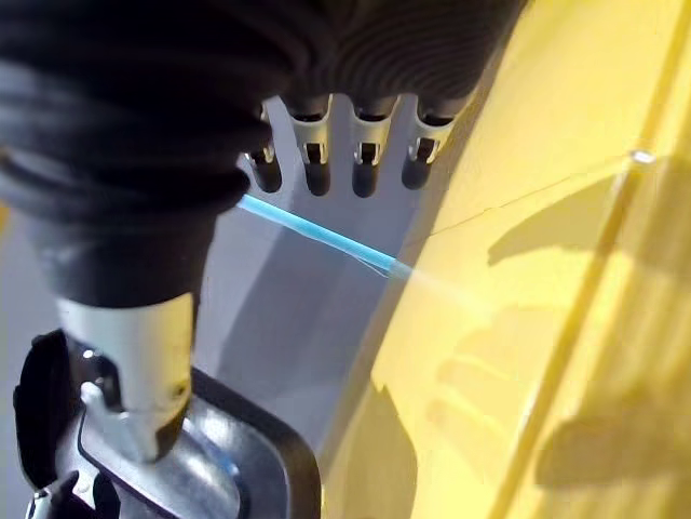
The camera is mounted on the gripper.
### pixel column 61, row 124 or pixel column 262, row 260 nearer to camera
pixel column 61, row 124

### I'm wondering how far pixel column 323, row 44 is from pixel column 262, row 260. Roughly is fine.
78cm

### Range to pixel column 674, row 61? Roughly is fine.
12cm

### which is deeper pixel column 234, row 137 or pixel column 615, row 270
pixel column 615, row 270

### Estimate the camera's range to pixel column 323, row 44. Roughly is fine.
6cm

